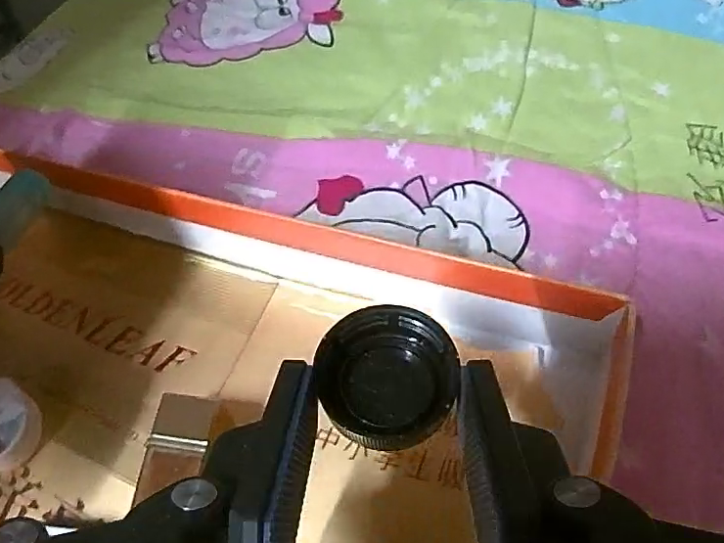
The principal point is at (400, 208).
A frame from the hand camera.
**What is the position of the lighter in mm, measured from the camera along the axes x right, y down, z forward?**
(-124, -9, 174)

